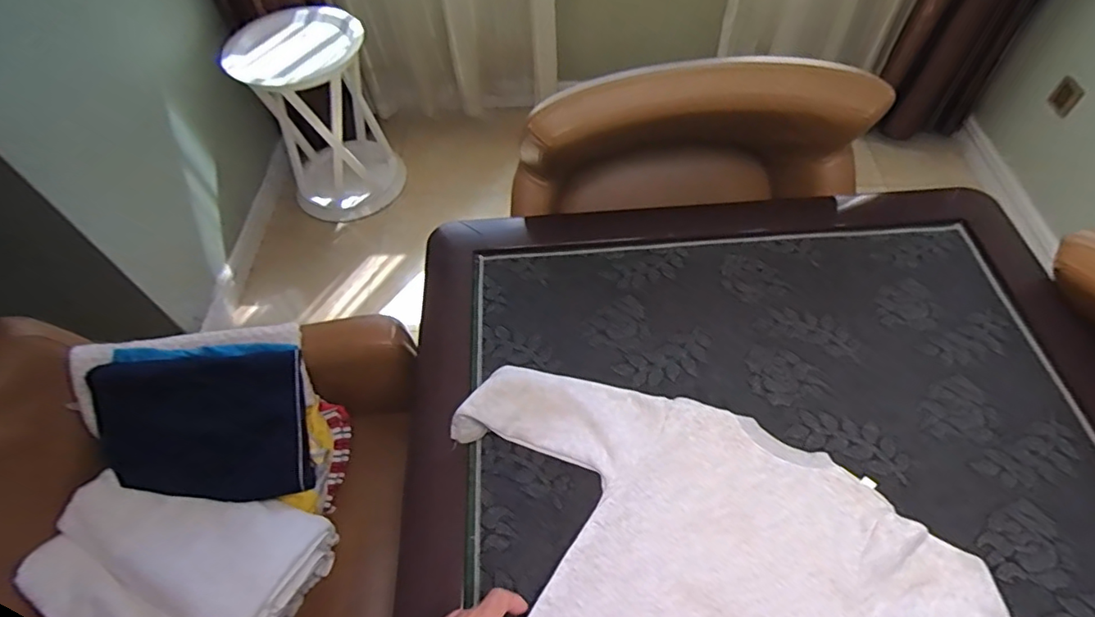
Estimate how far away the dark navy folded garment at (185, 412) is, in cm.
87.1
